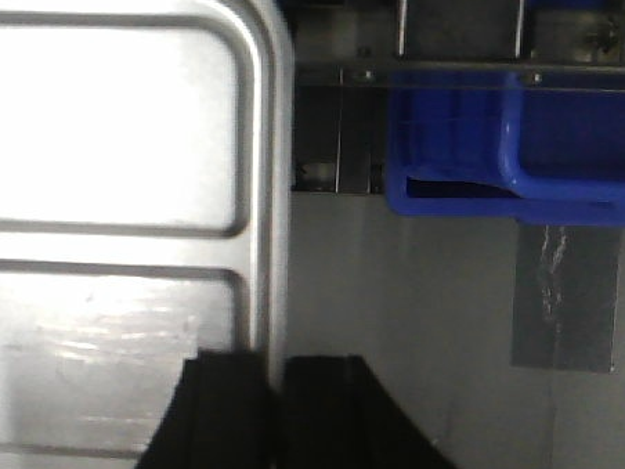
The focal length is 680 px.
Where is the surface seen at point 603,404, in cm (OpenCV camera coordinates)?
(38.2, 22.4, 94.4)

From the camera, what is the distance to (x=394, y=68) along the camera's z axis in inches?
9.33

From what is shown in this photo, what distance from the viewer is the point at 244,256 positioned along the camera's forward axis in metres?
0.13

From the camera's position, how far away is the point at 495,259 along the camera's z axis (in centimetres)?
93.5

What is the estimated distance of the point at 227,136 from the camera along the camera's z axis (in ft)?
0.42

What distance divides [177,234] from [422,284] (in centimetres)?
82.9

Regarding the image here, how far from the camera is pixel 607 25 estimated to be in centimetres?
23.4

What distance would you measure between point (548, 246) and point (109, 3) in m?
0.89

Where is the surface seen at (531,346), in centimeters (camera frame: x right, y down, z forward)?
(29.1, 14.9, 94.5)

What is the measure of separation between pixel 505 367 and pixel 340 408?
2.941 ft

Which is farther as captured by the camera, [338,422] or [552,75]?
[552,75]

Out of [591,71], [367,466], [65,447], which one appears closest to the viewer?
[367,466]

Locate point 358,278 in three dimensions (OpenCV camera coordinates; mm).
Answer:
(63, 60, 942)

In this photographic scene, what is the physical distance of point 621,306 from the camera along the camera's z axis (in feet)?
3.12

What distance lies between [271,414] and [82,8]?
0.265ft

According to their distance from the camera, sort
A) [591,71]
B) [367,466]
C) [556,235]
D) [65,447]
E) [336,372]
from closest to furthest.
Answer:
[367,466]
[336,372]
[65,447]
[591,71]
[556,235]

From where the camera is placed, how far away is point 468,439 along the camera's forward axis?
37.67 inches

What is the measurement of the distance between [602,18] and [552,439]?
0.83 m

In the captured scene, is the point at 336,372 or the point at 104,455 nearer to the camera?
the point at 336,372

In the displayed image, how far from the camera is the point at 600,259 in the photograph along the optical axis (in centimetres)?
95.1

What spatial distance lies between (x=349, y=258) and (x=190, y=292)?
0.81 m

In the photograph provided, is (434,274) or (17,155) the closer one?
(17,155)

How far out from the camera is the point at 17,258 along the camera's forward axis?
134 mm
